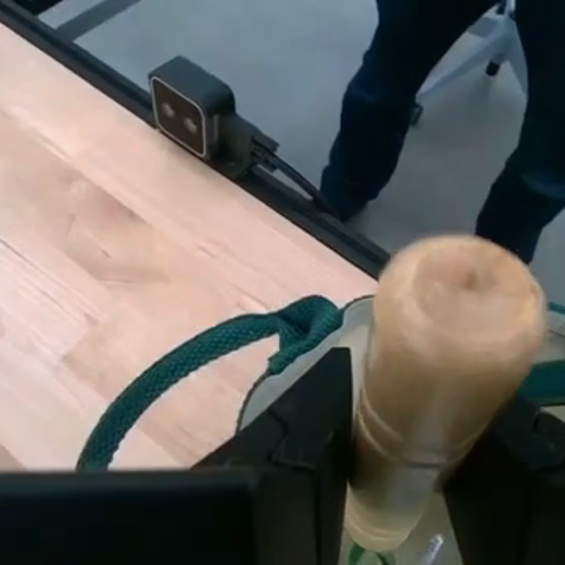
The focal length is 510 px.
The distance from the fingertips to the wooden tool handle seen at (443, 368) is 5.4cm.
